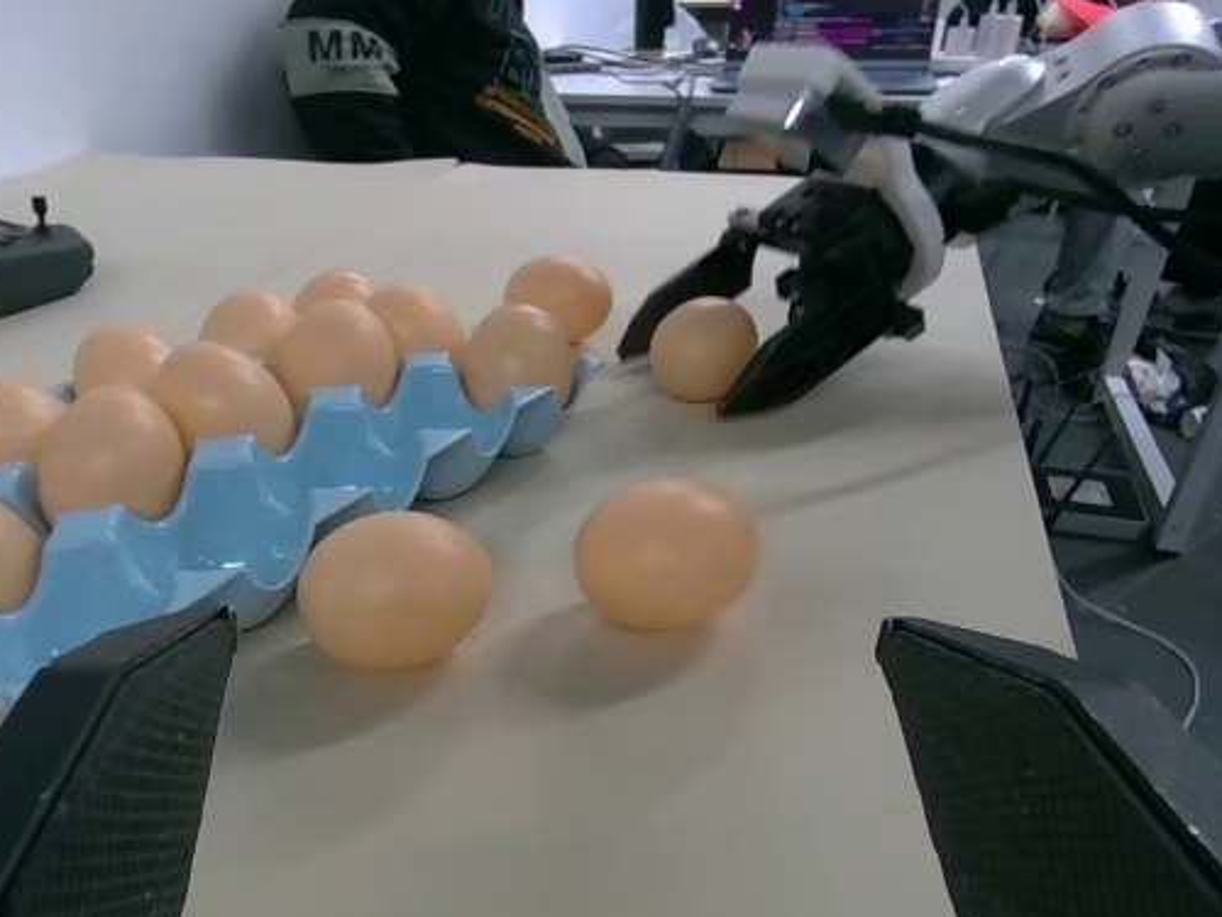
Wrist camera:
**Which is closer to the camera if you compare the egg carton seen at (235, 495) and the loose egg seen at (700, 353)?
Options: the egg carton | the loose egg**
the egg carton

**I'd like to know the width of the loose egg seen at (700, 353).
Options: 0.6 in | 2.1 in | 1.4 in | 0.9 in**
1.4 in

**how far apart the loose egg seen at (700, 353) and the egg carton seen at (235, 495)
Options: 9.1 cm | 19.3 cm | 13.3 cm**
19.3 cm

